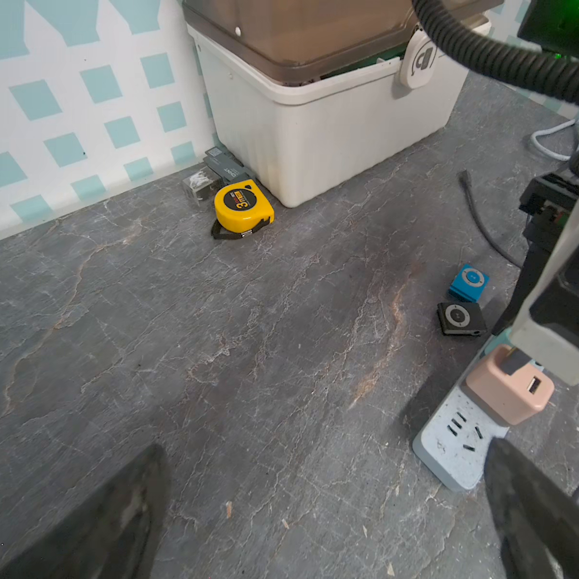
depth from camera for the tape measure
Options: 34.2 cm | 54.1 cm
34.2 cm
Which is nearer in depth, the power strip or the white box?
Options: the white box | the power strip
the power strip
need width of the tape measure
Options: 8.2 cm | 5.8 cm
5.8 cm
